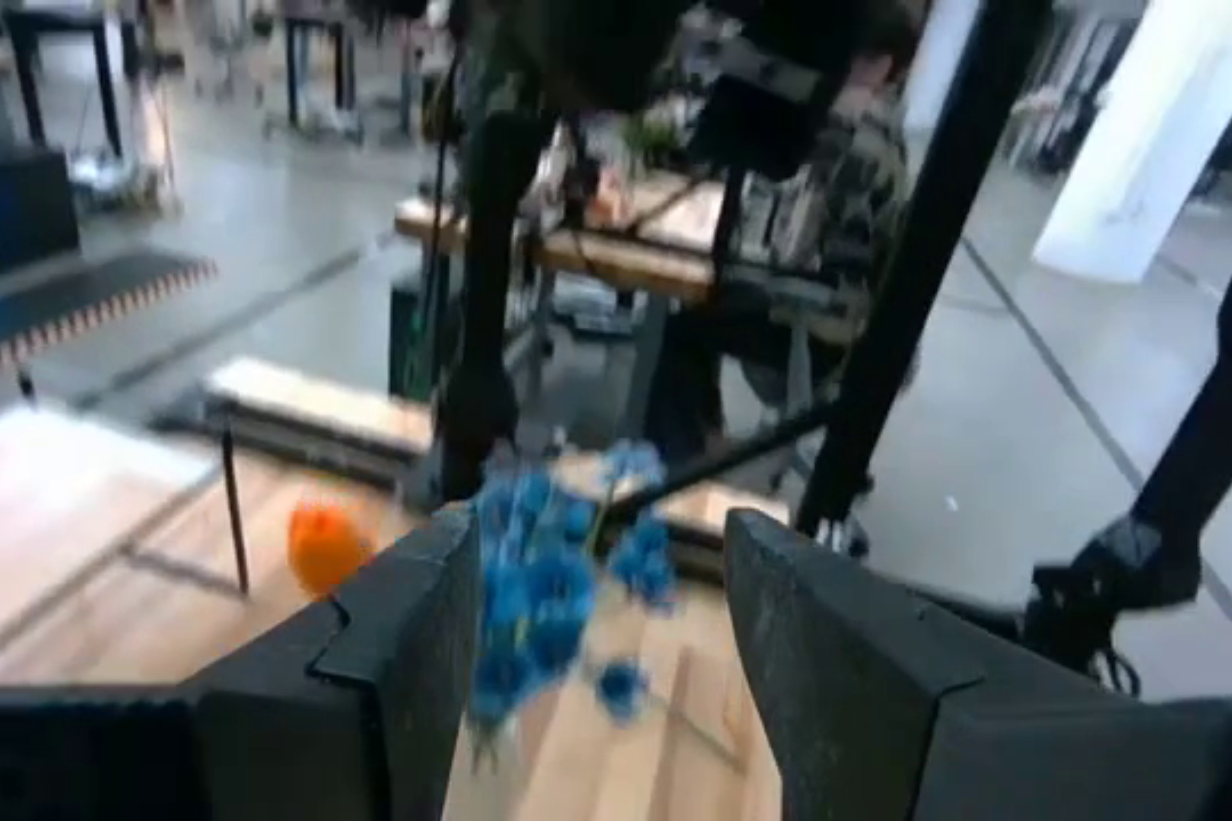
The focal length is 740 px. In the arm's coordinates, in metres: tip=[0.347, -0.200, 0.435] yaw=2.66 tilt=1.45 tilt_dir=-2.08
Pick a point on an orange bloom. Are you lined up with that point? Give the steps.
Orange bloom: pixel (325, 543)
Where the gripper would land if lowered vertically: below the picture
Offset right in the picture ≈ -0.077 m
Offset up in the picture ≈ 0.154 m
Picture right, in the arm's axes = (cos(yaw), sin(yaw)) = (cos(2.66), sin(2.66)) = (-0.886, 0.463)
Picture up, in the arm's axes = (-sin(yaw), cos(yaw)) = (-0.463, -0.886)
Move = offset right × picture right + offset up × picture up = -0.077 × (-0.886, 0.463) + 0.154 × (-0.463, -0.886) = (-0.003, -0.172) m
Goal = tip + move = (0.347, -0.200) + (-0.003, -0.172) = (0.344, -0.372) m
Distance to move = √((-0.003)² + (-0.172)²) = 0.172 m
Lined up (within 0.02 m)? 0.172 ≥ 0.02, so no
